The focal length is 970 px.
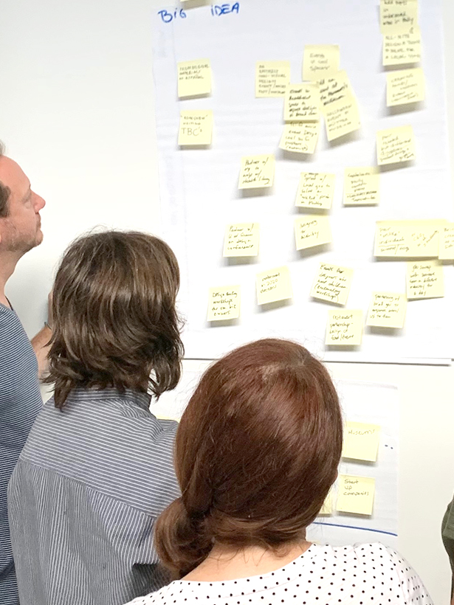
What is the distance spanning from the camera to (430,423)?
6.79ft

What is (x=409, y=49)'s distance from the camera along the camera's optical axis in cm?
201

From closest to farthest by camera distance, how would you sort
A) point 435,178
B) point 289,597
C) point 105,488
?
1. point 289,597
2. point 105,488
3. point 435,178

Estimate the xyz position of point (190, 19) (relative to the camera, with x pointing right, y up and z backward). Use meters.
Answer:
(-0.08, 0.63, -2.20)

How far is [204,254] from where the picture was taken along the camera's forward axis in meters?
2.24

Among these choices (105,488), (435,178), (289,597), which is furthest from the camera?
(435,178)

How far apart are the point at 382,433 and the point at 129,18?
3.63 ft

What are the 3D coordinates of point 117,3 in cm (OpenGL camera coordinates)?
(-25, 69, -226)

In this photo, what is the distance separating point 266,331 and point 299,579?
3.91ft

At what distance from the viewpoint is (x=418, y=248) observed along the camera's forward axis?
2042mm

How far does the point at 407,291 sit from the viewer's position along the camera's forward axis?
2062 millimetres

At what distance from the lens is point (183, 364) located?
7.50 feet

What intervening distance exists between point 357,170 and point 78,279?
84 centimetres

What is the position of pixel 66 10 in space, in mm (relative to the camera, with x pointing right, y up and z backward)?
(-378, 686, -2316)

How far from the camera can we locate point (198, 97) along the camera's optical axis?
2210 mm

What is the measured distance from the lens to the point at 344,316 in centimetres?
212

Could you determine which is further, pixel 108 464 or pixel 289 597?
pixel 108 464

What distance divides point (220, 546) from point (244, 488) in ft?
0.28

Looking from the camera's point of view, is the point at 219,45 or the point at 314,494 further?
the point at 219,45

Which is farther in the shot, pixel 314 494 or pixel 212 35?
pixel 212 35

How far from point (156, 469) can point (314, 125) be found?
99cm

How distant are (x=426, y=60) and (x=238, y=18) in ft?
1.42

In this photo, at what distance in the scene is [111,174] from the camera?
2.31 m
